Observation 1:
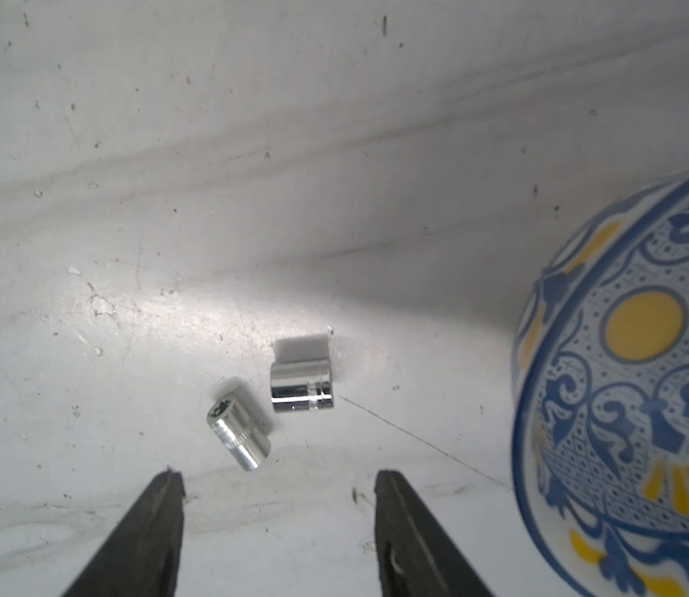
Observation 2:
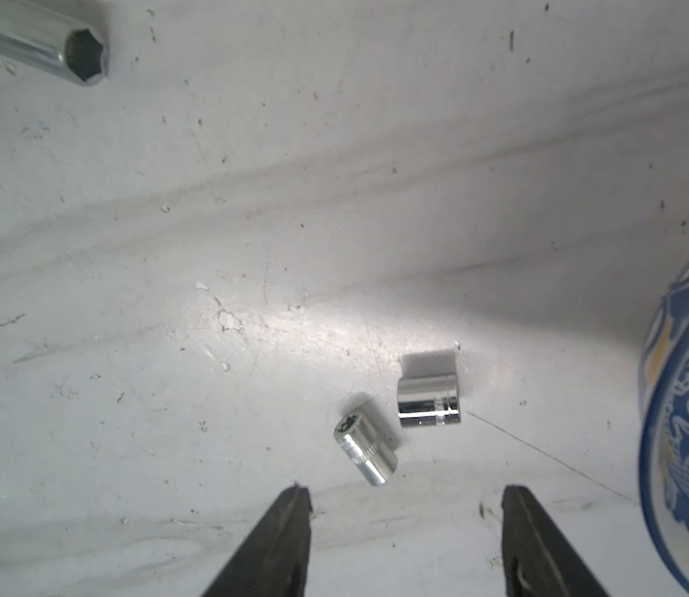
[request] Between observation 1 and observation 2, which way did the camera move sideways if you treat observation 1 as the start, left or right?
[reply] left
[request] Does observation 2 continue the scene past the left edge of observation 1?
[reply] yes
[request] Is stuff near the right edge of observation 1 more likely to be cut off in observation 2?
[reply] yes
